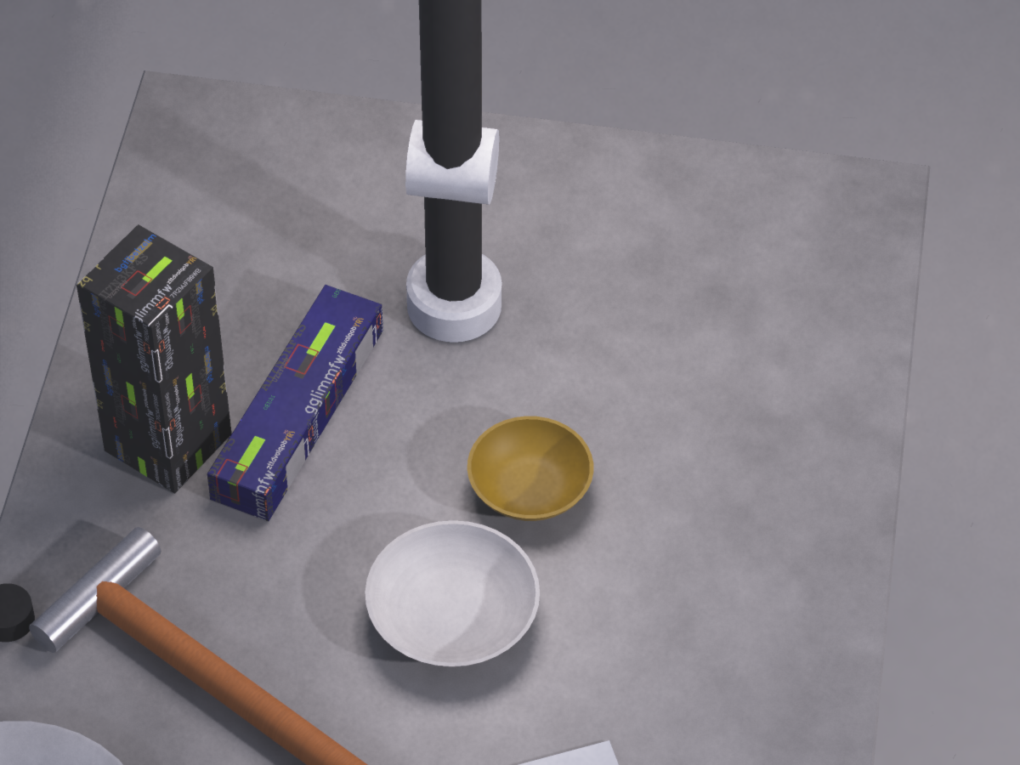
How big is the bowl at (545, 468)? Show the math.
Real size ≈ 9.3 cm
Endpoints: (467, 468), (592, 468)
Size in the image = 592 − 467 = 125 px
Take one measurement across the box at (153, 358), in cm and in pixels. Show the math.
Real size ≈ 9.6 cm
Endpoints: (91, 369), (221, 348)
Size in the image = √((221 − 91)² + (369 − 348)²) = 132 px
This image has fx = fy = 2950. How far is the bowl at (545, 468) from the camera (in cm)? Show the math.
Distance = focal length × real size ÷ size in the image = 2950 × 9.3 ÷ 125 = 219.5 cm
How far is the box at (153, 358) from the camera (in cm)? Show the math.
Distance = focal length × real size ÷ size in the image = 2950 × 9.6 ÷ 132 = 214.5 cm
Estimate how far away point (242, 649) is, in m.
2.131
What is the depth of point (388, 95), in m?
3.477
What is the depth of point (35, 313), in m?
3.272
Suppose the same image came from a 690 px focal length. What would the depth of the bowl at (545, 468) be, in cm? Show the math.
Distance = focal length × real size ÷ size in the image = 690 × 9.3 ÷ 125 = 51.3 cm
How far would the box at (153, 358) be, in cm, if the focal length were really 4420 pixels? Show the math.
Distance = focal length × real size ÷ size in the image = 4420 × 9.6 ÷ 132 = 321.5 cm
